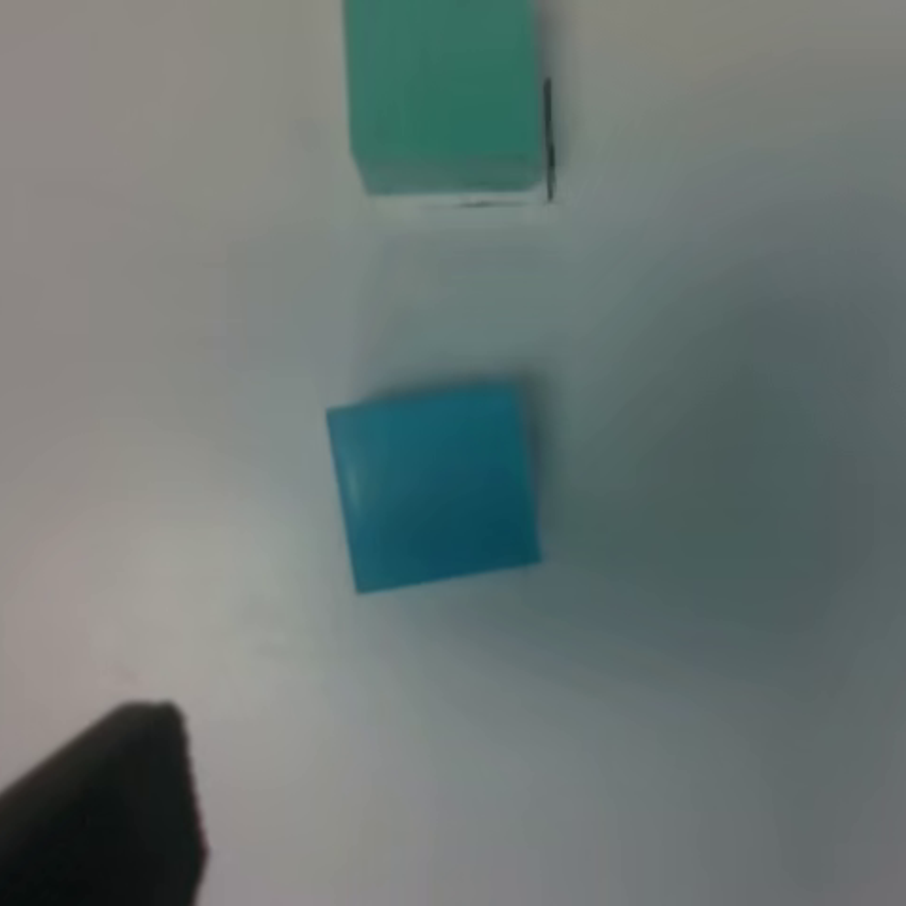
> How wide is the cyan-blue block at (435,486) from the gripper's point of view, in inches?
approximately 1.6 inches
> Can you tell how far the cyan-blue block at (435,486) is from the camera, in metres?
approximately 0.246 metres
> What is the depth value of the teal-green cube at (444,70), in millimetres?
approximately 249 millimetres
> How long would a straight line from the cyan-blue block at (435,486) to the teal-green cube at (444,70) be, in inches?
approximately 3.5 inches
